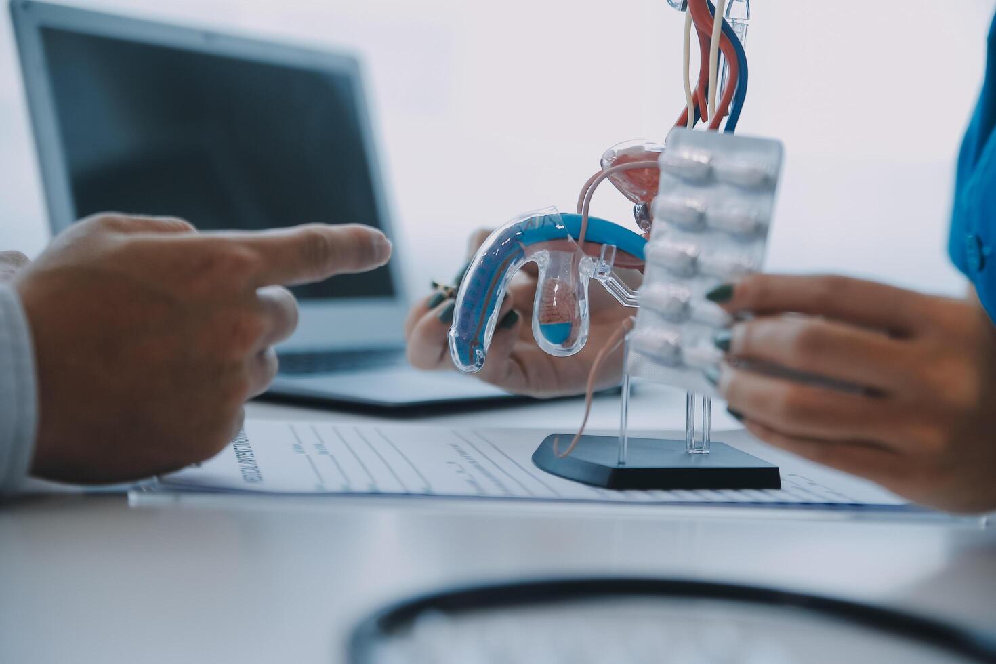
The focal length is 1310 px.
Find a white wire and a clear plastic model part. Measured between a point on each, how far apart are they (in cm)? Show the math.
White wire: at (688, 71), depth ≈ 50.5 cm
Clear plastic model part: at (551, 284), depth ≈ 51.3 cm
Offset across the image ≈ 9.7 cm
Depth offset = 51.3 − 50.5 = 0.8 cm
Total distance = √(offset across the image² + depth offset²) = √(9.7² + 0.8²) = 9.7 cm
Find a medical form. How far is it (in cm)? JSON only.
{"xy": [474, 468], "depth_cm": 50.0}
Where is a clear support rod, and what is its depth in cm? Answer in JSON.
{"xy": [625, 406], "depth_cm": 50.5}
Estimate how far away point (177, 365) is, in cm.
44.2
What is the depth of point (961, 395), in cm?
40.6
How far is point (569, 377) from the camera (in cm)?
65.3
